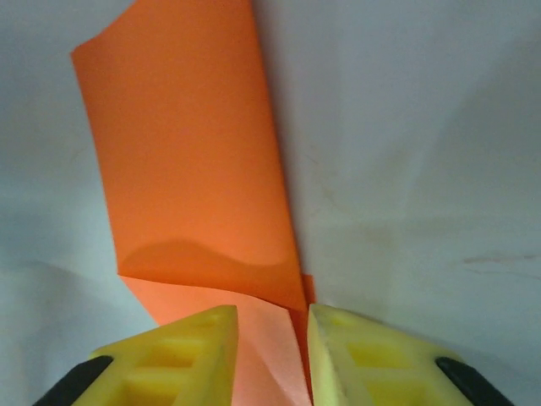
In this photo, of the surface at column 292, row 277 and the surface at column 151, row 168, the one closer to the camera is the surface at column 292, row 277.
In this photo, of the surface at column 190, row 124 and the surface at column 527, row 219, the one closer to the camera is the surface at column 527, row 219.
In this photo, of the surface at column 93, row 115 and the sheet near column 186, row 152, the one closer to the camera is the sheet near column 186, row 152.
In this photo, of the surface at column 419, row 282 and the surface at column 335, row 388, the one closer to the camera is the surface at column 335, row 388.
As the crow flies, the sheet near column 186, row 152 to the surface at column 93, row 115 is 58mm.
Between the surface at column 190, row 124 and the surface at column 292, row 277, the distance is 63mm.
